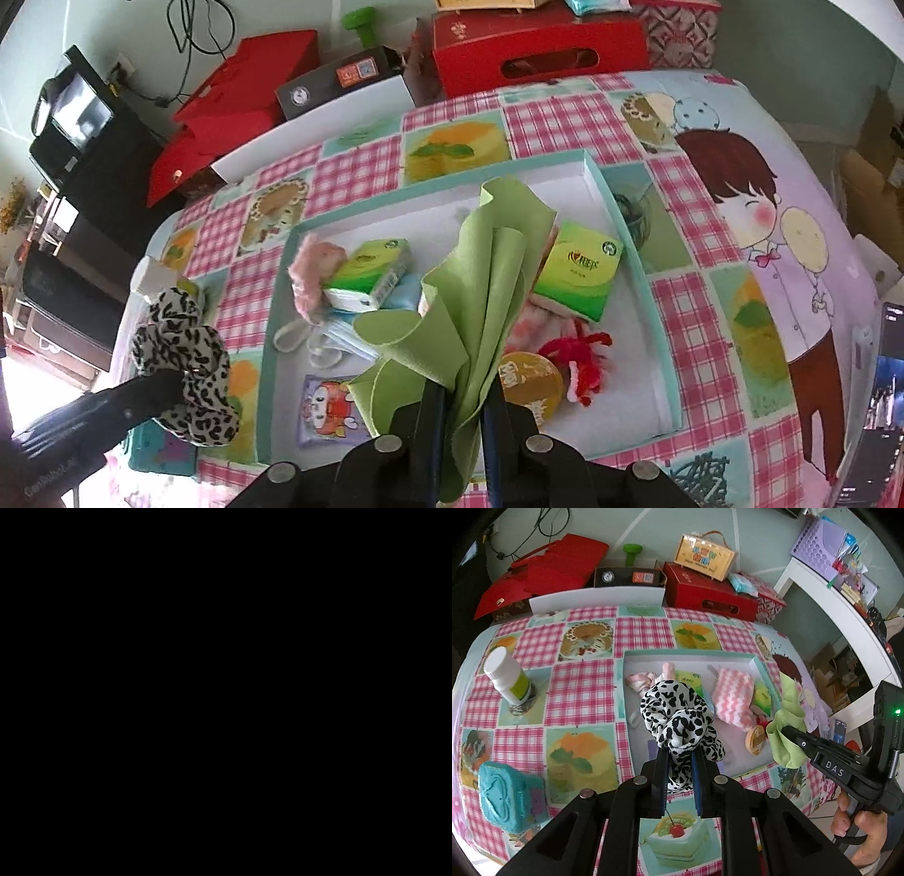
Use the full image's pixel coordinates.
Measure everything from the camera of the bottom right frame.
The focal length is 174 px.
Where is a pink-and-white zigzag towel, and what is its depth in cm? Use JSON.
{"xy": [731, 694], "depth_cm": 26.9}
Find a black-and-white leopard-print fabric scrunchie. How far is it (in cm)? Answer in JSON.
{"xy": [680, 717], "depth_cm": 10.2}
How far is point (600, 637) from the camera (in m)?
0.315
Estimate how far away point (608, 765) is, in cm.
21.8
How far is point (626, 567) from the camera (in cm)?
33.3
